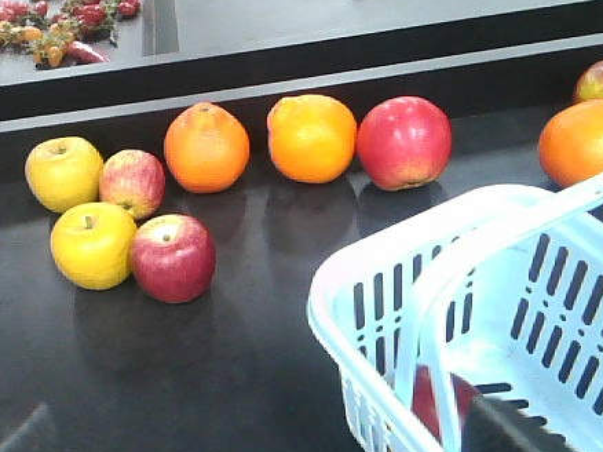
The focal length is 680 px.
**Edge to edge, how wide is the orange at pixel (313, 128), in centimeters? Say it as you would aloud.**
nine centimetres

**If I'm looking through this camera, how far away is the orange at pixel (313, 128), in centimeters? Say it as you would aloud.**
sixty-eight centimetres

